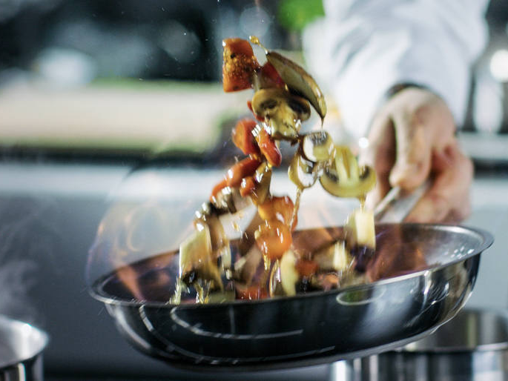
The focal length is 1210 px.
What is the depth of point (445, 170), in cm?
117.0
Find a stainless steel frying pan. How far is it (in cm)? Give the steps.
Location: (300, 313)
Endpoints: (122, 333), (471, 284)
Span in pixels = √((471 − 122)² + (333 − 284)²) = 352 px
Real span ≈ 23.6 cm
Depth = focal length × real span / span in pixels = 1210 × 23.6 / 352 = 81.1 cm
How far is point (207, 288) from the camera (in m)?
0.854
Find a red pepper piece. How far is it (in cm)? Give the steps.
Location: (238, 65)
Endpoints: (238, 38), (238, 90)
Span in pixels = 90 − 38 = 52 px
Real span ≈ 3.7 cm
Depth = focal length × real span / span in pixels = 1210 × 3.7 / 52 = 86.1 cm
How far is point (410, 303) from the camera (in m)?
0.822
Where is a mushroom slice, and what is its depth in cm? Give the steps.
Location: (298, 81)
Endpoints: (268, 50), (325, 116)
Span in pixels = √((325 − 268)² + (116 − 50)²) = 87 px
Real span ≈ 6.3 cm
Depth = focal length × real span / span in pixels = 1210 × 6.3 / 87 = 87.6 cm
